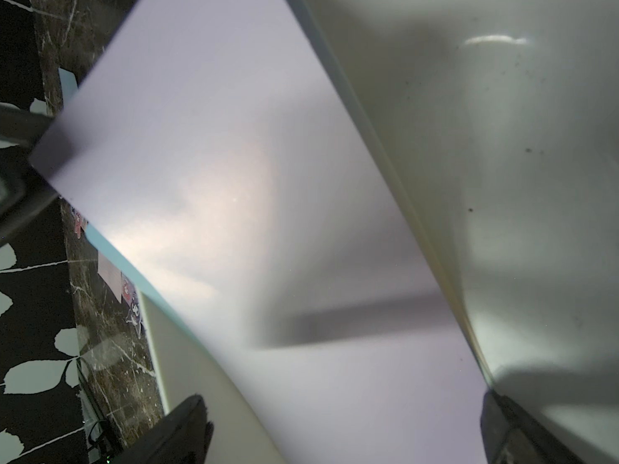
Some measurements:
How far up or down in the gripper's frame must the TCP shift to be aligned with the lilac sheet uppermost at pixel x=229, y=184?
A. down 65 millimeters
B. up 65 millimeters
B

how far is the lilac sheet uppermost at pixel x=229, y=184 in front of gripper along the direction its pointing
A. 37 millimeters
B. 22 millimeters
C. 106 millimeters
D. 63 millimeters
B

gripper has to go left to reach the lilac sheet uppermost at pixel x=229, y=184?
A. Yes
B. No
A

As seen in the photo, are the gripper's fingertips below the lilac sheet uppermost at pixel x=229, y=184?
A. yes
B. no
A

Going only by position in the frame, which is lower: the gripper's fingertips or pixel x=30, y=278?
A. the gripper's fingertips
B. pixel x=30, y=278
A

